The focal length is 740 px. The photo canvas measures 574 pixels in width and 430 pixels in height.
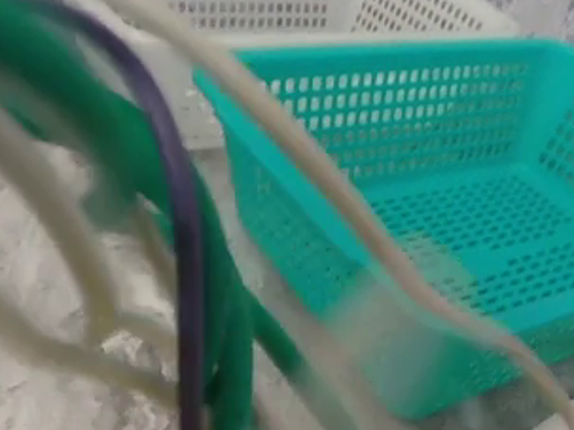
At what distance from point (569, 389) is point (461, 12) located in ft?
1.247

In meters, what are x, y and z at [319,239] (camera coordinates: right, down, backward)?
(0.017, 0.013, -0.374)

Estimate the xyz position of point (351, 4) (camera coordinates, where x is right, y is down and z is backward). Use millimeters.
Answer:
(68, -218, -789)

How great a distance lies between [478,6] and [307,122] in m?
0.245

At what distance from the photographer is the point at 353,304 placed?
0.369 meters

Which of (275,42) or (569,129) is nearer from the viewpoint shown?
(275,42)

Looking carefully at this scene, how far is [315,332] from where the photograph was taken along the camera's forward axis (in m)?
0.428

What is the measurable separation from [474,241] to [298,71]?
17.5 cm

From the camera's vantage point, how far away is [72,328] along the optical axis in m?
0.401

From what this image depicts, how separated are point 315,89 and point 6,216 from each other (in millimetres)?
212

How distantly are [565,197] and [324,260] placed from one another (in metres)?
0.308

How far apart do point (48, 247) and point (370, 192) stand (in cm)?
23.4

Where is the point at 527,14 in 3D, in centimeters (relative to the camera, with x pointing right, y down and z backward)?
(22.4, -18.6, -68.7)

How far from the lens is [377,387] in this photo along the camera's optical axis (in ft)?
1.252

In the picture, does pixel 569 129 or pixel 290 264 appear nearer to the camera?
pixel 290 264

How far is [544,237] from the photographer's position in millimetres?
551

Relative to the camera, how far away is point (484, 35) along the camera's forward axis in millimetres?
642

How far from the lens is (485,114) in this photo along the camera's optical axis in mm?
597

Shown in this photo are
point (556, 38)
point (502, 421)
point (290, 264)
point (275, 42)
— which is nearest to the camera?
point (502, 421)

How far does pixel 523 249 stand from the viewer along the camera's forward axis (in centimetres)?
53.4

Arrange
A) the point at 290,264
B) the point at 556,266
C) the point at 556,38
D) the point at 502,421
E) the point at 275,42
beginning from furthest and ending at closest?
the point at 556,38, the point at 556,266, the point at 275,42, the point at 290,264, the point at 502,421

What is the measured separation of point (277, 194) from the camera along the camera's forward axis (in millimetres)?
402

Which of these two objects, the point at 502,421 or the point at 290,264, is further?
the point at 290,264
